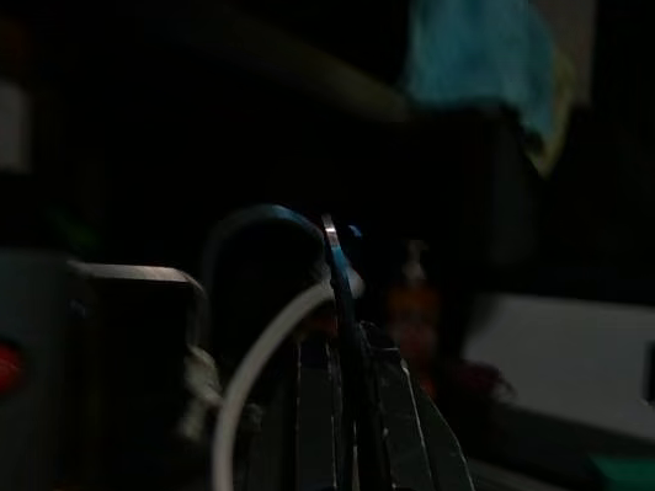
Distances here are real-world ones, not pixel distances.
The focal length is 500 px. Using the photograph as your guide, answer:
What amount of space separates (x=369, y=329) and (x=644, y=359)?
82.6cm

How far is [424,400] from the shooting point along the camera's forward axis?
0.081 m

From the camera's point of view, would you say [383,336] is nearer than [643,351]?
Yes

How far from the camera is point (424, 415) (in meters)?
0.079

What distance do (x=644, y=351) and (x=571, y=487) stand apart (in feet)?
0.904

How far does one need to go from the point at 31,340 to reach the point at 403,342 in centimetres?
54.6

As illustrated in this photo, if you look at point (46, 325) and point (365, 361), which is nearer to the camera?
point (365, 361)

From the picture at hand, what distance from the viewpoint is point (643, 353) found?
2.505 feet

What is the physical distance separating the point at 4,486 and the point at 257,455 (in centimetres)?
42.0

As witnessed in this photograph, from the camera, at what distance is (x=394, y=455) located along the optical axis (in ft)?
0.232

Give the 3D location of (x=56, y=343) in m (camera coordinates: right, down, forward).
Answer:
(-0.228, 0.083, 0.405)

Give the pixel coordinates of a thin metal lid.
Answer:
[337,273]

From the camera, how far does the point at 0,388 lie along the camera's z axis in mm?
370

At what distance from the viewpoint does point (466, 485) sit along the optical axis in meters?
0.068

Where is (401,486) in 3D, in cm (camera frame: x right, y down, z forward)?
(1.0, 3.3, 6.7)

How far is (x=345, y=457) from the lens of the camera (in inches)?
2.90

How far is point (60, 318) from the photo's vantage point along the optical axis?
41.2cm
